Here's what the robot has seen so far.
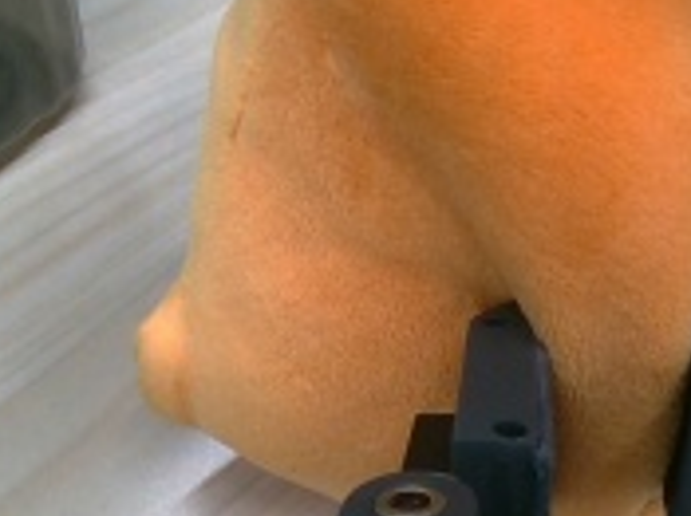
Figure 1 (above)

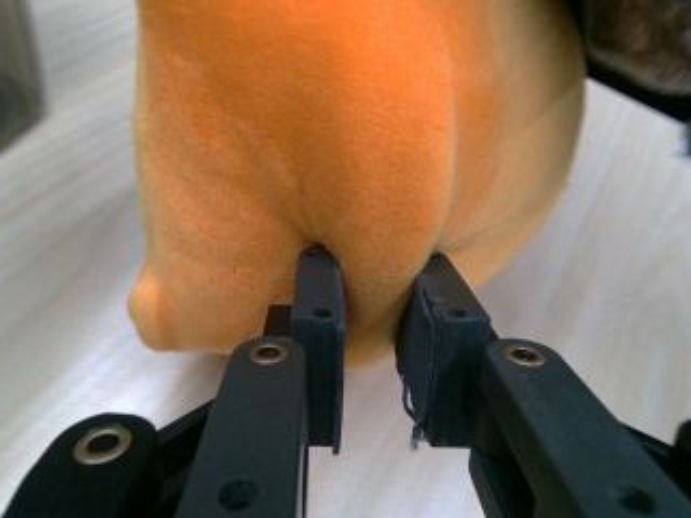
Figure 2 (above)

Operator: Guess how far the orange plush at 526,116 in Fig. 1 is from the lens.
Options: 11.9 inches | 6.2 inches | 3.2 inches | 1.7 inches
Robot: 3.2 inches
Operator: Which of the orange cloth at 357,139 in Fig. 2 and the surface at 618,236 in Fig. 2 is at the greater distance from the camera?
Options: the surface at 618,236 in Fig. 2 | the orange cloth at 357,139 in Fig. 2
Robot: the surface at 618,236 in Fig. 2
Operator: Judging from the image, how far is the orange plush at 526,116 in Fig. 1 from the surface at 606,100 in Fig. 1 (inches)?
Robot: 0.4 inches
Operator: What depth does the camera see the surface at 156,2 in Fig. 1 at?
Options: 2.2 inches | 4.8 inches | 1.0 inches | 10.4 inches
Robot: 10.4 inches
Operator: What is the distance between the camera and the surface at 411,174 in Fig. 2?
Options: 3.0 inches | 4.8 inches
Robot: 3.0 inches
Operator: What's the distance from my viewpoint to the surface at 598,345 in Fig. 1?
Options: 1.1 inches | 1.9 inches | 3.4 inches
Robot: 3.4 inches
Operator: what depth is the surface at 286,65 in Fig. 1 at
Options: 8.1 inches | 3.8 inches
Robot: 3.8 inches
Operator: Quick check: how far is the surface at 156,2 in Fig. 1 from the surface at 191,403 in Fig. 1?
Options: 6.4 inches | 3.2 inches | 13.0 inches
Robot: 6.4 inches
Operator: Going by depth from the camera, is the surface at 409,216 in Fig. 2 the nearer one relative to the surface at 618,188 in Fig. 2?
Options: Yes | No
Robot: Yes
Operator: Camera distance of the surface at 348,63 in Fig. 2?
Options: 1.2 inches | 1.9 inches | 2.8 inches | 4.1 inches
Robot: 2.8 inches
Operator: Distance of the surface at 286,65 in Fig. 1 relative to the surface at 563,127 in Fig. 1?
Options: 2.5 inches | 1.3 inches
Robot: 1.3 inches
